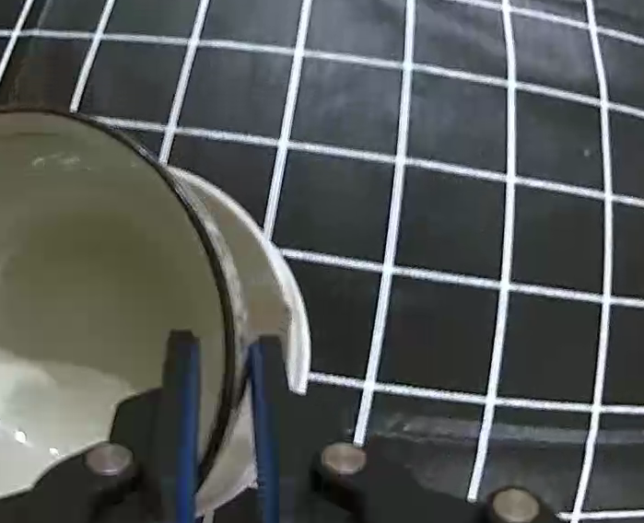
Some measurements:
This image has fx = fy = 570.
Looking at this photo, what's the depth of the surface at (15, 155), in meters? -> roughly 0.121 meters
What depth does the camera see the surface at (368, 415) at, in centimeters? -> roughly 21.6 centimeters
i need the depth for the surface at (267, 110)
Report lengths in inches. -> roughly 9.5 inches
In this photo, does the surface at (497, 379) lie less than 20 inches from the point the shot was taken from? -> yep
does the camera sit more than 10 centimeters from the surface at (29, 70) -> yep
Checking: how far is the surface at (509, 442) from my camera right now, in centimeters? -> roughly 21.5 centimeters
